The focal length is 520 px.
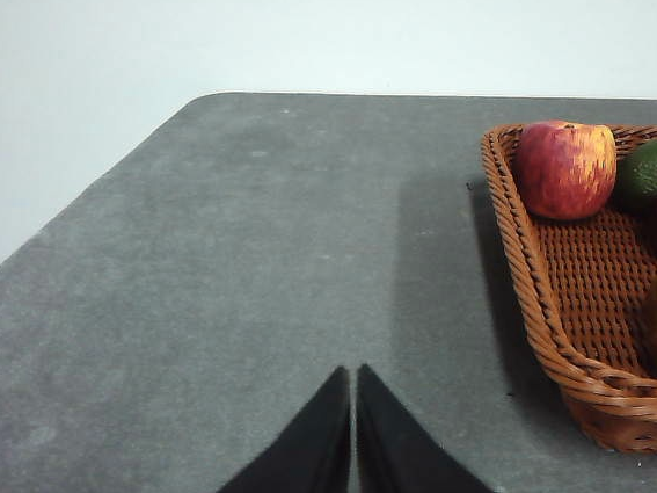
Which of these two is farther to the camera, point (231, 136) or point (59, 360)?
point (231, 136)

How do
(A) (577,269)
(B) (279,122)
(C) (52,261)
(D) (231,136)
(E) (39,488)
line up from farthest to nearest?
(B) (279,122)
(D) (231,136)
(C) (52,261)
(A) (577,269)
(E) (39,488)

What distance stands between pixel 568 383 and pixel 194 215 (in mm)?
318

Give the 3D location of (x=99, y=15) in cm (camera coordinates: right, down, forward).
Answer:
(-28.8, -29.1, 68.6)

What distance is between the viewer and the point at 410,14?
642mm

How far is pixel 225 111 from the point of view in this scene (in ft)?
2.18

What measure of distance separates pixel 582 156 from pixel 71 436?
34.0 centimetres

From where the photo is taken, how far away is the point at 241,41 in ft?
2.23

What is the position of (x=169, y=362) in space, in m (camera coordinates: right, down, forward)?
(-0.086, 0.063, 0.290)

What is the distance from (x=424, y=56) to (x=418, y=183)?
0.27 m

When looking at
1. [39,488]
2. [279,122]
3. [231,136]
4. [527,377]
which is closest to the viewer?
[39,488]

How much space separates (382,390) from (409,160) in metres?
0.43

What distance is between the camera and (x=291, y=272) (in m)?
0.36

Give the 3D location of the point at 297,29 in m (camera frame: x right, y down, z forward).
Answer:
(-0.038, -0.270, 0.665)

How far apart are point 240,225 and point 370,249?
0.348 ft

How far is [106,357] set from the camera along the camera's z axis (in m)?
0.29

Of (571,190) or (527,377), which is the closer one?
(527,377)

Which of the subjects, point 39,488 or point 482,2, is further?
point 482,2

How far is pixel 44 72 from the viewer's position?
73.1cm

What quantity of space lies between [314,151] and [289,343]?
28.6 centimetres

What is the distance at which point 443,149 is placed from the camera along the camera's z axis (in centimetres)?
54.0

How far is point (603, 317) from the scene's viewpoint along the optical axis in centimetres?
29.6

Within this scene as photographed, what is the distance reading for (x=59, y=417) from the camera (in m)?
0.26
